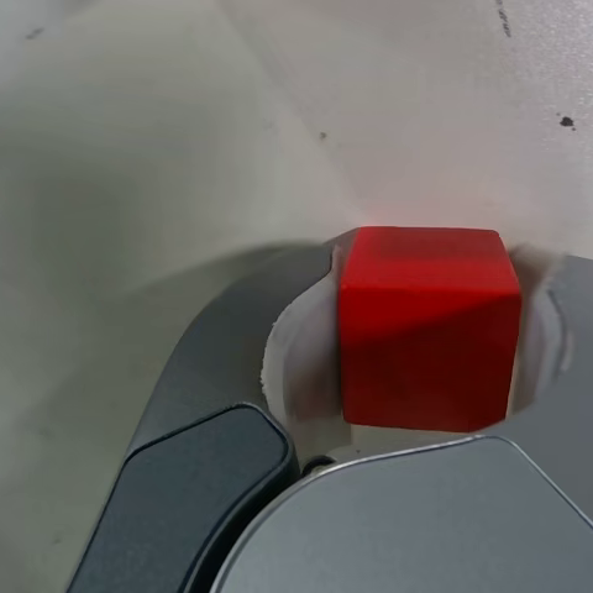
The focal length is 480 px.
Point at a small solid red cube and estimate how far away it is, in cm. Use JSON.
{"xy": [430, 299], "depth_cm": 10.3}
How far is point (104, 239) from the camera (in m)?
0.157
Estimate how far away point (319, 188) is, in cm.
13.8
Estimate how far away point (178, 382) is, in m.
0.080
